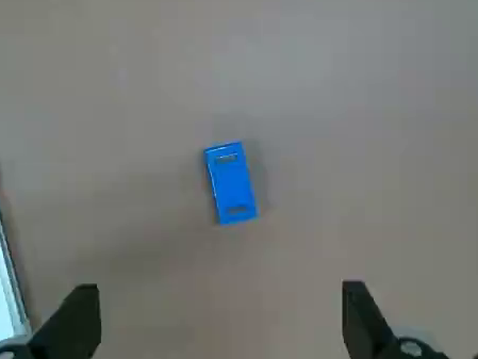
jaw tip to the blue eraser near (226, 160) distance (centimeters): 40.7
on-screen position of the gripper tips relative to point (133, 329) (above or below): above
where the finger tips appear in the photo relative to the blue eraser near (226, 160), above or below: below
